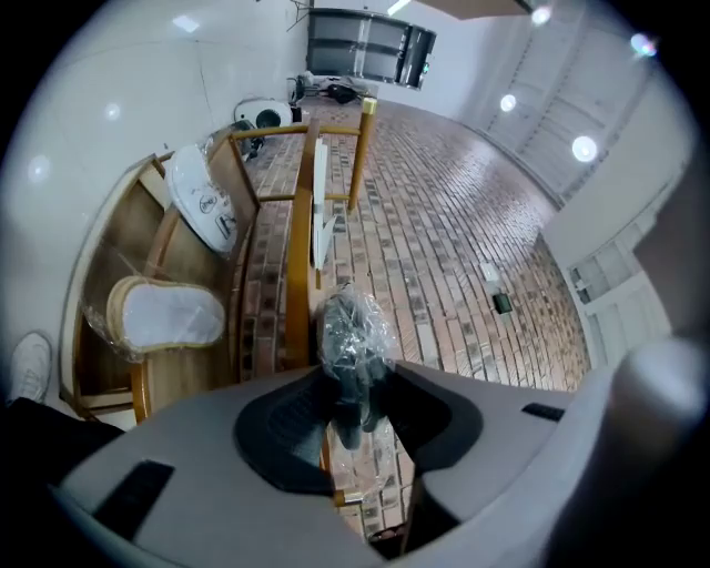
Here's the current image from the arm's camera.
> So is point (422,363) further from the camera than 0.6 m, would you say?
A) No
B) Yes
A
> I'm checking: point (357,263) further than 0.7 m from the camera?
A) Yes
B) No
B
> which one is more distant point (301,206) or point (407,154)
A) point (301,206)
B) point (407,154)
B
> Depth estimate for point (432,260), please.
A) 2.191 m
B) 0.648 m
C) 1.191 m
B
